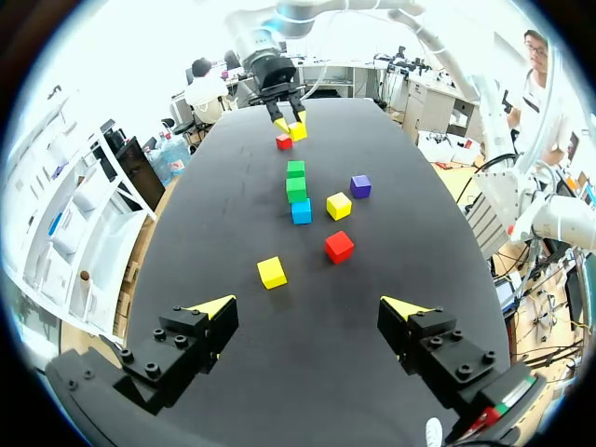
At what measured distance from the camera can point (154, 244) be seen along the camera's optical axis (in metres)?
0.324

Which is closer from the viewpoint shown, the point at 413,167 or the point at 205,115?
the point at 413,167

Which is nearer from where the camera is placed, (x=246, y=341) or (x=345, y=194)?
(x=246, y=341)

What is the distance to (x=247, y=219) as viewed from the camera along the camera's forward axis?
1.136 feet

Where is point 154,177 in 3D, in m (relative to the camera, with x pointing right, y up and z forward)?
(-1.502, 0.496, 1.448)

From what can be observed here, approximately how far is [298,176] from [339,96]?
8.819ft

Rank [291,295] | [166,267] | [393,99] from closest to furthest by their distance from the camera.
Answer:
[291,295] → [166,267] → [393,99]

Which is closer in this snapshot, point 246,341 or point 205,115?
point 246,341

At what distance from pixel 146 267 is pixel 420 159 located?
69.2 cm

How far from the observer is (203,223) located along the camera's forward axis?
0.347 meters

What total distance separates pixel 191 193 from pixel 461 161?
8.034ft

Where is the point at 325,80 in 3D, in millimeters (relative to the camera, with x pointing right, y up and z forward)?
(265, 2130, 2244)

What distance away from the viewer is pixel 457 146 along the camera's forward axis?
1.504m

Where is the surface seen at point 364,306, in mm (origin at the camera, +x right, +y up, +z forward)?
(78, -107, 243)

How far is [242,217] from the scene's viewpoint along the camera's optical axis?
350mm

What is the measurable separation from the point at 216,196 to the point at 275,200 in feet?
0.451

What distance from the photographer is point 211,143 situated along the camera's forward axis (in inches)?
21.86

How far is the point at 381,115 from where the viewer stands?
0.612 meters

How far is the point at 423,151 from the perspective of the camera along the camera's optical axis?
64.76 inches

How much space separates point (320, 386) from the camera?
0.599 ft

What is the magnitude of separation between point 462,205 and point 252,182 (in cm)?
170.1

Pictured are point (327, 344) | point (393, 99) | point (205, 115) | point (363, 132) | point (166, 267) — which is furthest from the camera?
point (393, 99)

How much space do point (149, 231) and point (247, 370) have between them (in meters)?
1.785
